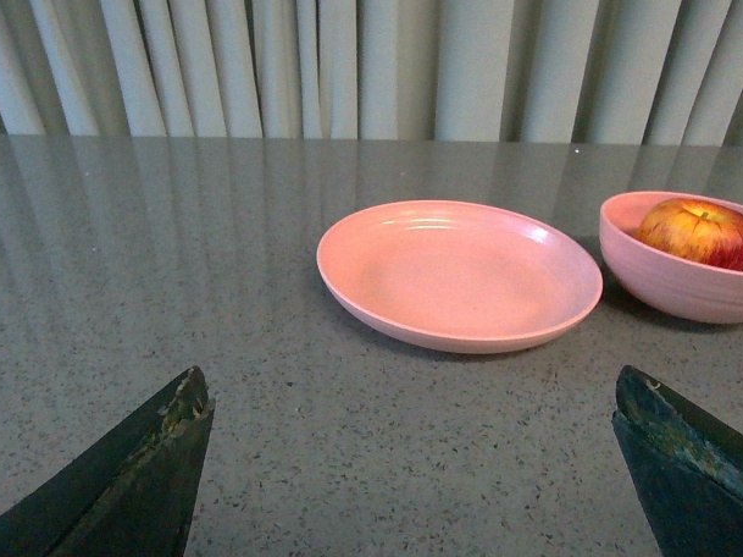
Find: distance between gripper tips and the plate seen at (458, 270).
Roughly 274 mm
In image terms, is the bowl seen at (671, 282) left of the end effector?
No
Along the approach vector, what's the offset from the TCP to the bowl seen at (671, 282)?
Roughly 170 mm
